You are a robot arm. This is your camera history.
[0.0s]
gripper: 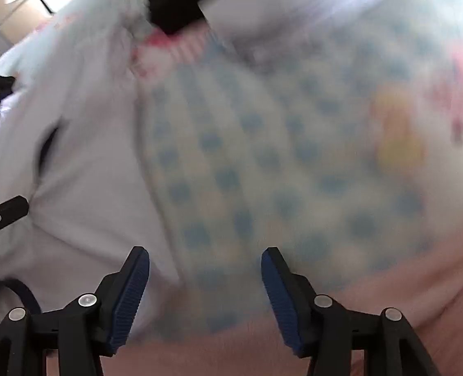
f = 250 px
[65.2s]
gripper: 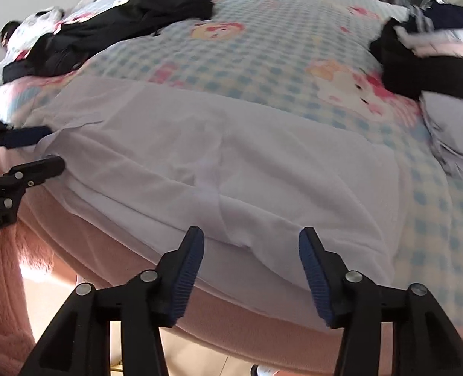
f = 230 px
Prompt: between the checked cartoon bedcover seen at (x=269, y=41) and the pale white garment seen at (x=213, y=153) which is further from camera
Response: The checked cartoon bedcover

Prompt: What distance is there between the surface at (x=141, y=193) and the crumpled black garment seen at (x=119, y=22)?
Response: 0.496 m

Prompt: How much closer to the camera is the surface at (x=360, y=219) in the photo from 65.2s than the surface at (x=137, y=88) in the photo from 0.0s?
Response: 0.094 m

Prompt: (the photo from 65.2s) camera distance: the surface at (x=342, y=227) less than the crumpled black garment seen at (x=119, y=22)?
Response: Yes

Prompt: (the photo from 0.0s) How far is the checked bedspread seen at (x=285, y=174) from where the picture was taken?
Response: 0.146 m

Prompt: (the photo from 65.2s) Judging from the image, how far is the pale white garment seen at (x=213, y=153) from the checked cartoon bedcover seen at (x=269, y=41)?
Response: 0.302 m

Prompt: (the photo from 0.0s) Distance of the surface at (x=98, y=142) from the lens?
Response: 0.186 m

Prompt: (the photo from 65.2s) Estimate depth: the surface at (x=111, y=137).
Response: 0.182 m

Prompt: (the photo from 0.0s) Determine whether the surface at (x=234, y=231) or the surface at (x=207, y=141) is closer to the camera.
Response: The surface at (x=234, y=231)

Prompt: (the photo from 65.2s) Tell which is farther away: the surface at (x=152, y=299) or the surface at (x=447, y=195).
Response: The surface at (x=447, y=195)

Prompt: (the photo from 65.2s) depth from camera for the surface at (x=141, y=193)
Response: 0.162 m

